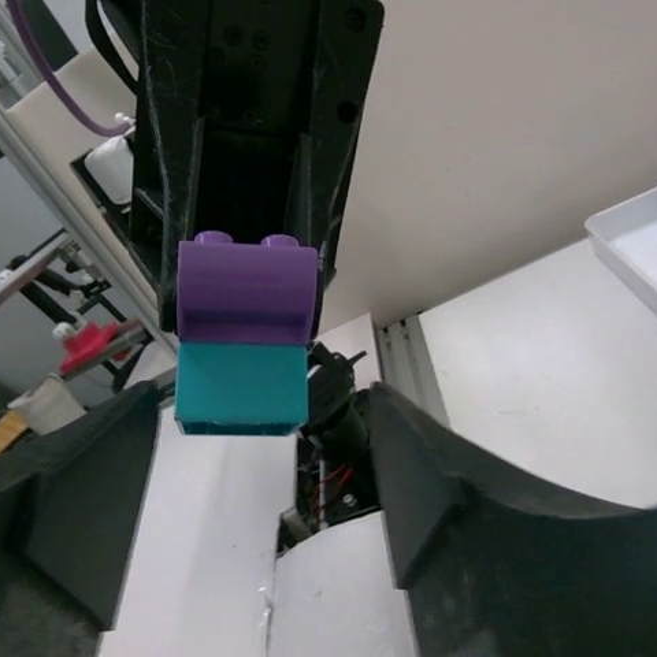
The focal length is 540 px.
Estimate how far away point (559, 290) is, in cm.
66.6
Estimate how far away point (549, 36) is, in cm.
67.1
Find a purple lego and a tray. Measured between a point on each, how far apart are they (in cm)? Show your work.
Purple lego: at (241, 293), depth ≈ 12.0 cm
Tray: at (649, 238), depth ≈ 64.7 cm
Offset in the image plane ≈ 46.6 cm
Depth offset = 64.7 − 12.0 = 52.7 cm
Distance = √(offset in the image plane² + depth offset²) = √(46.6² + 52.7²) = 70.3 cm
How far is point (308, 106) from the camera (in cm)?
18.0
